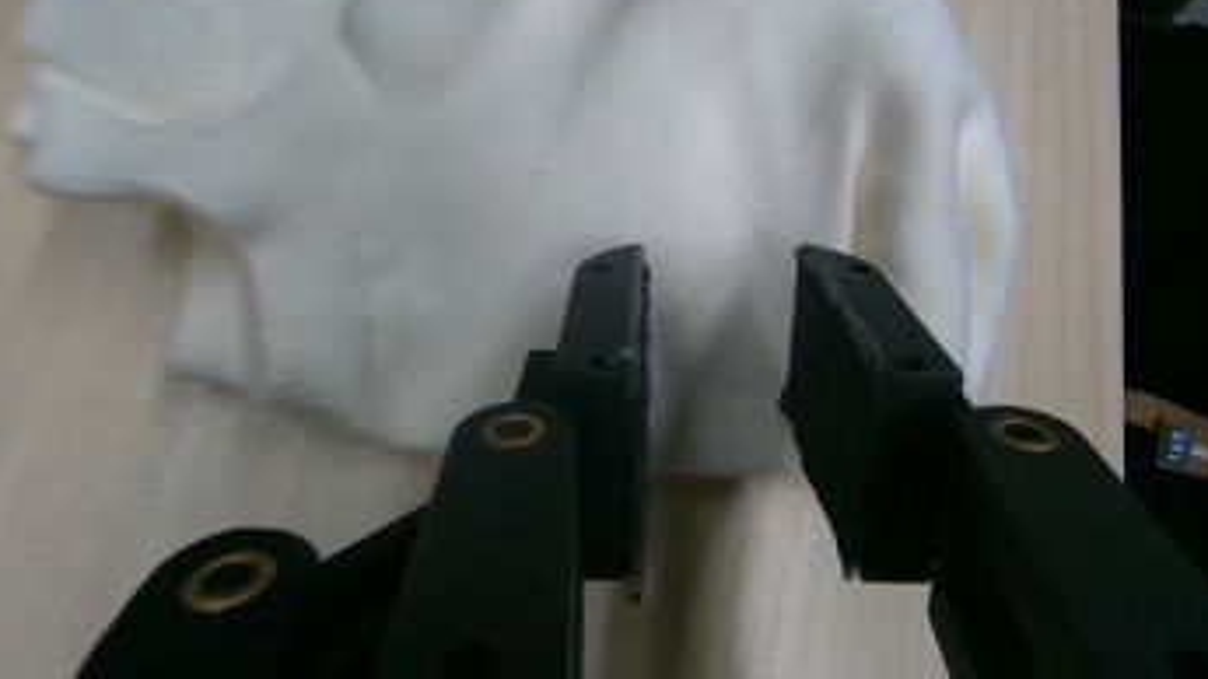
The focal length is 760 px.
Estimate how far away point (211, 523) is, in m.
0.106
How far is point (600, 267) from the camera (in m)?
0.091
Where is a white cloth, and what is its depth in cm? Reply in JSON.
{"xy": [435, 110], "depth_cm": 11.8}
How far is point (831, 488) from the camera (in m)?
0.081
